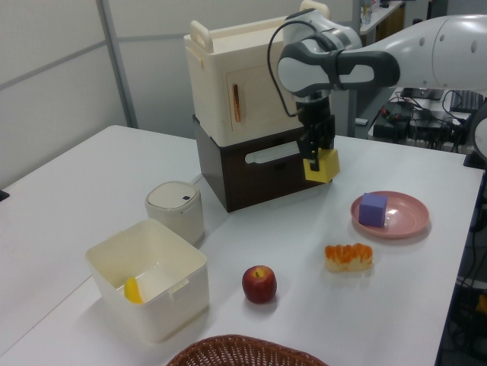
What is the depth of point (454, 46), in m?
0.653
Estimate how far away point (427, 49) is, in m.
0.687
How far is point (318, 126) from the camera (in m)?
1.063
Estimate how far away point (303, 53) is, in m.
0.832
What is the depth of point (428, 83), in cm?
71.8
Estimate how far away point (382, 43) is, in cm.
73.3
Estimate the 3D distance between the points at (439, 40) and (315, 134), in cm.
41.6
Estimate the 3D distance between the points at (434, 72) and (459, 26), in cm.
6.9
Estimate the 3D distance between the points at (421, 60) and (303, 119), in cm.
37.3
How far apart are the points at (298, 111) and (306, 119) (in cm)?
2.6
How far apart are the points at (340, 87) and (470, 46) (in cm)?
22.1
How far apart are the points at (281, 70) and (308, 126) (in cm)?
20.5
